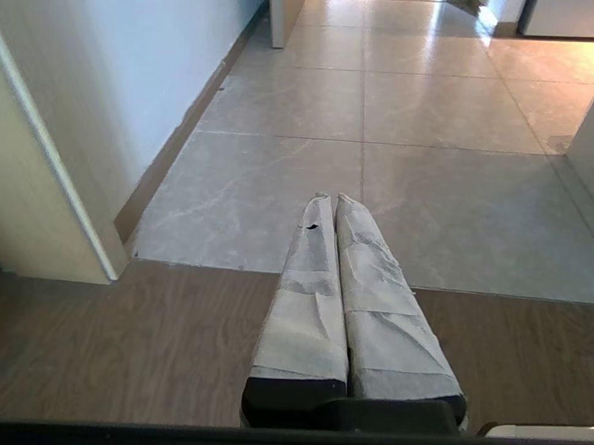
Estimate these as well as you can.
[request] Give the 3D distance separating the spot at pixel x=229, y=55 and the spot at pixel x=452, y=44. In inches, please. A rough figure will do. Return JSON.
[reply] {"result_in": 47}
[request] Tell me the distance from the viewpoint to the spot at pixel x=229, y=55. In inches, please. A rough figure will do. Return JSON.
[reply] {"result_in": 74}
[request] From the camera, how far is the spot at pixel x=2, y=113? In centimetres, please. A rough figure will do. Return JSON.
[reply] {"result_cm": 65}
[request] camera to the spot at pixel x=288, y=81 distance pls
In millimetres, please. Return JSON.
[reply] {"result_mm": 1789}
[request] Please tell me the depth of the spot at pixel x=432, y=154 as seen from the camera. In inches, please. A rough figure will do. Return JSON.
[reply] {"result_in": 54}
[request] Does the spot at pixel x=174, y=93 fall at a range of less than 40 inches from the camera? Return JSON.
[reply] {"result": false}
